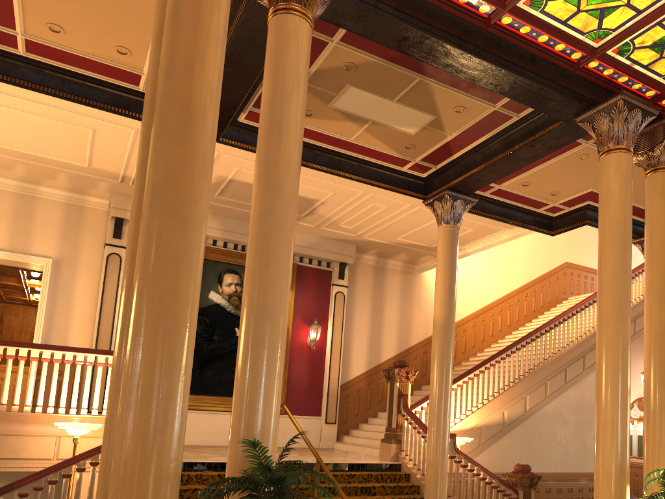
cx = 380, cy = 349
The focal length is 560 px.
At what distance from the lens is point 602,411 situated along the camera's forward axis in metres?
6.02

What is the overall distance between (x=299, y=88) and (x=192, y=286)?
2.17 meters

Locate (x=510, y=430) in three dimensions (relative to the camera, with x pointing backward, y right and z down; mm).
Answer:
(-11150, 2652, 1585)

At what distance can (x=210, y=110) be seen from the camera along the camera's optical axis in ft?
10.5

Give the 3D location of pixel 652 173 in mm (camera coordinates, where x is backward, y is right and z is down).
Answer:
(-6776, 3275, -2123)

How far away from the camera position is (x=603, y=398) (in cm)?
603

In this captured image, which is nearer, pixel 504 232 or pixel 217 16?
pixel 217 16

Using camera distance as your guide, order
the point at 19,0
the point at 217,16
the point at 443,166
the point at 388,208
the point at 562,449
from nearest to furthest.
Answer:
the point at 217,16 < the point at 19,0 < the point at 443,166 < the point at 388,208 < the point at 562,449

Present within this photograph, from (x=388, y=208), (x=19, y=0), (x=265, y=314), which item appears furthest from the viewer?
(x=388, y=208)

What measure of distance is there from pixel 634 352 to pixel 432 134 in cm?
1309

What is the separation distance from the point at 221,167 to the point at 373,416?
275 inches

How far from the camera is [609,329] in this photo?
20.0ft

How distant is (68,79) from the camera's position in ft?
22.4

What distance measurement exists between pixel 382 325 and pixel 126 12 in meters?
9.40

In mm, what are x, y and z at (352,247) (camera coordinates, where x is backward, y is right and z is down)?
(-13317, -615, -2411)

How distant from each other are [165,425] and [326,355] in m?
10.3

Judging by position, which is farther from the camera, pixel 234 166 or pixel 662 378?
pixel 234 166

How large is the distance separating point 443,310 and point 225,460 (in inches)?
157

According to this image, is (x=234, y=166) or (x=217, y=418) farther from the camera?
(x=217, y=418)

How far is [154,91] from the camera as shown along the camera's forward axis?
3885 millimetres

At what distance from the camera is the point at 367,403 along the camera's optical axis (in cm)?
1390

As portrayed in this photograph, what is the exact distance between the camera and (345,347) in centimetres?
1374

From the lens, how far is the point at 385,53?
6.17 metres
